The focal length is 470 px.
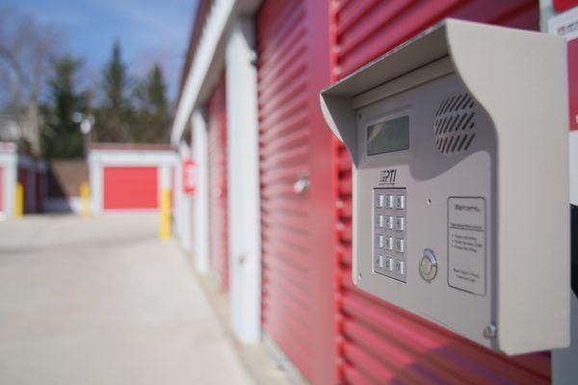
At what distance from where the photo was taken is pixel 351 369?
256 centimetres

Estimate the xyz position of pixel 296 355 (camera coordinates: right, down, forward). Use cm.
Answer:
(5, 123, 349)

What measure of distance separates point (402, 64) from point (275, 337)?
327cm

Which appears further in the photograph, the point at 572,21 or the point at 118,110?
the point at 118,110

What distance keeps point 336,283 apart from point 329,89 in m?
1.46

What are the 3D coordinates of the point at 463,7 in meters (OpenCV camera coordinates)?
(0.62, -0.66, 1.65)

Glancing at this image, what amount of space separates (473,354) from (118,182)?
2730cm

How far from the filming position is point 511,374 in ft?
4.67

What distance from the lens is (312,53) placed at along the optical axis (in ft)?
9.55

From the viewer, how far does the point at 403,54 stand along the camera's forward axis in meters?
1.14

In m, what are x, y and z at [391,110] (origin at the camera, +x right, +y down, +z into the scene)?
(0.30, -0.24, 1.37)

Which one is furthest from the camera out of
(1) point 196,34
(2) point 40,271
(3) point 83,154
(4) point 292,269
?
(3) point 83,154

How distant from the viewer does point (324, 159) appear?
2816mm

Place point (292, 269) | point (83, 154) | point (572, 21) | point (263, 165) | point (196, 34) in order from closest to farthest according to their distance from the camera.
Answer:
point (572, 21)
point (292, 269)
point (263, 165)
point (196, 34)
point (83, 154)

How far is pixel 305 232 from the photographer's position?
333 centimetres

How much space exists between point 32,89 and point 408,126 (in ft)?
131

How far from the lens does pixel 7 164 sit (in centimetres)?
2194

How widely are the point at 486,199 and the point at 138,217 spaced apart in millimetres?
23614

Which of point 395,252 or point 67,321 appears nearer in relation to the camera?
point 395,252

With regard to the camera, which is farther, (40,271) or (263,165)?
(40,271)

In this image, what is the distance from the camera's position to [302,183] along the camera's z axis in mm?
3211

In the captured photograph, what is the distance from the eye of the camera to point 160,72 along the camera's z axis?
50.3m

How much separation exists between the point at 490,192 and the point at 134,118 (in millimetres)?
52044
